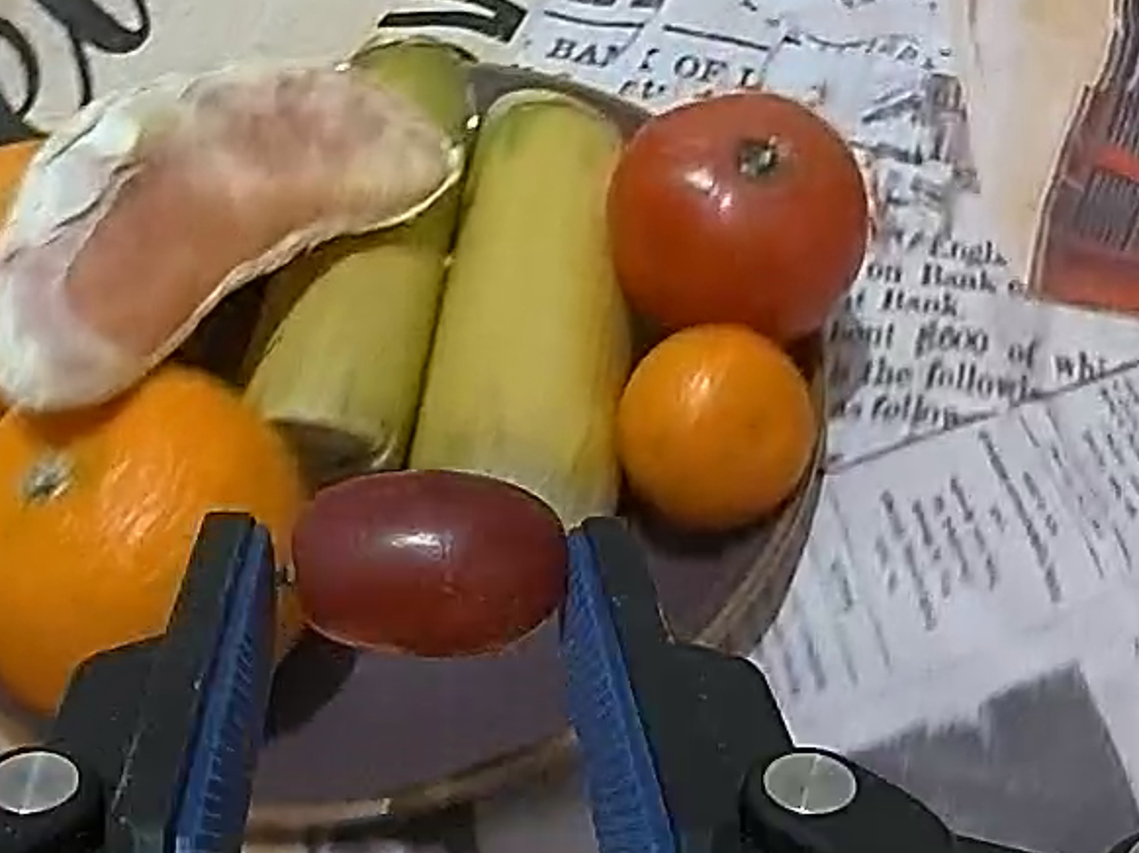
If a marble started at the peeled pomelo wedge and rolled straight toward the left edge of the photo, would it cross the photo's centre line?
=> no
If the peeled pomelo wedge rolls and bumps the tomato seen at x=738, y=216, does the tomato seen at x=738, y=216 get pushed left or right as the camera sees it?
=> right
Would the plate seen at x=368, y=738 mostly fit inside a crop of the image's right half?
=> no
